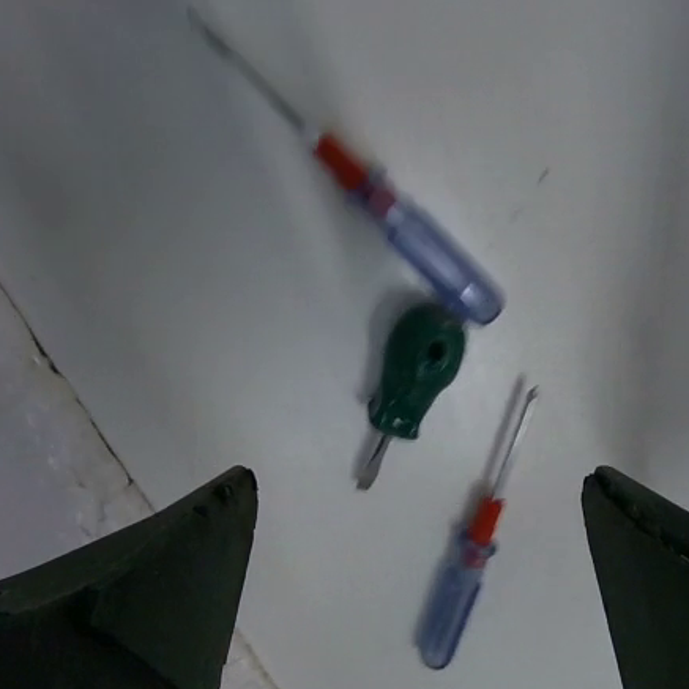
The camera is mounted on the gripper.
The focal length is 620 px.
**In a coordinate system for this image where y increases upward, would the stubby green screwdriver at 417,371 get a higher y value than the long blue-handled screwdriver at 417,243?**
no

**If an object at the centre and the smaller blue-handled screwdriver at 467,568 were listed from right to left, would the smaller blue-handled screwdriver at 467,568 be listed after or before the centre object?**
before

**Using top-left origin pixel coordinates, which of the stubby green screwdriver at 417,371 or the smaller blue-handled screwdriver at 467,568 has the minimum vertical coordinate?**
the stubby green screwdriver

